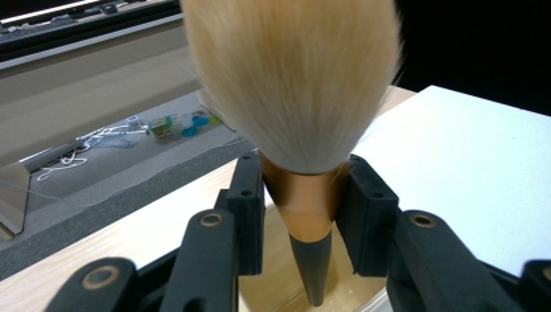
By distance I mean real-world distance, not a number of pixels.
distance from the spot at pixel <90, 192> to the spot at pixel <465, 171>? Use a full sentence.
The spot at pixel <90, 192> and the spot at pixel <465, 171> are 166.4 centimeters apart.

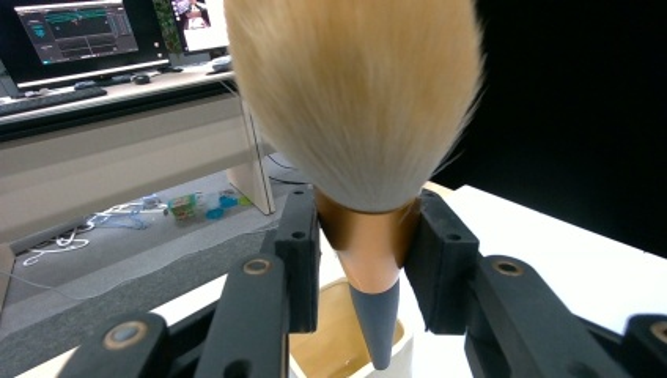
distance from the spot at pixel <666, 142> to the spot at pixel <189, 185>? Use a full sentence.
The spot at pixel <666, 142> and the spot at pixel <189, 185> are 216.6 centimeters apart.

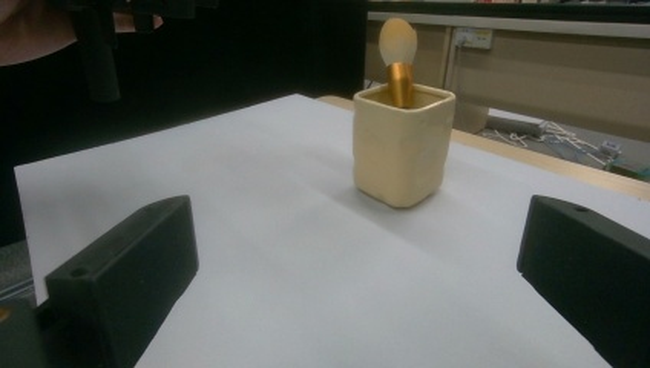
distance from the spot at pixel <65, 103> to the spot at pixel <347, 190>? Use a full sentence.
The spot at pixel <65, 103> and the spot at pixel <347, 190> are 67.8 centimeters apart.

